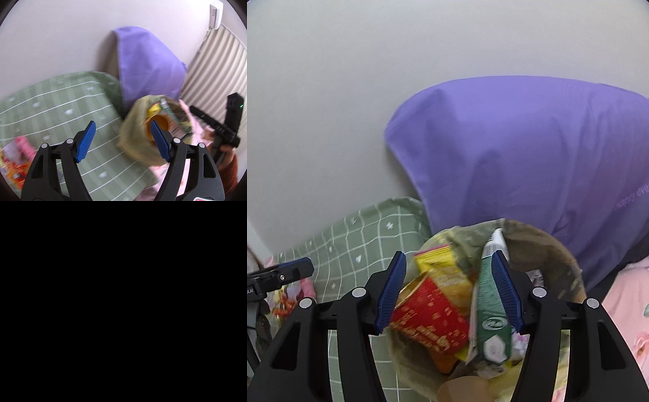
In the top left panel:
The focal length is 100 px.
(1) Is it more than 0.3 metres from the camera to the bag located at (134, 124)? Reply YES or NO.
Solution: NO
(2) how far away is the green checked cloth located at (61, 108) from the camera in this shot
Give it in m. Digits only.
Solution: 0.227
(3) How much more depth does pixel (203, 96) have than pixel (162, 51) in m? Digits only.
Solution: 1.063
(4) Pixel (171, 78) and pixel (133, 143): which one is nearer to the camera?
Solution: pixel (133, 143)
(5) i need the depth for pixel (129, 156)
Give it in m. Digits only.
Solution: 0.253
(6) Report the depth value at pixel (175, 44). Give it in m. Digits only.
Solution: 0.550
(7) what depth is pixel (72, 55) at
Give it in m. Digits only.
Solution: 0.230
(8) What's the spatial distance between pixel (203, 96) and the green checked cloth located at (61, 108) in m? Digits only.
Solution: 2.178
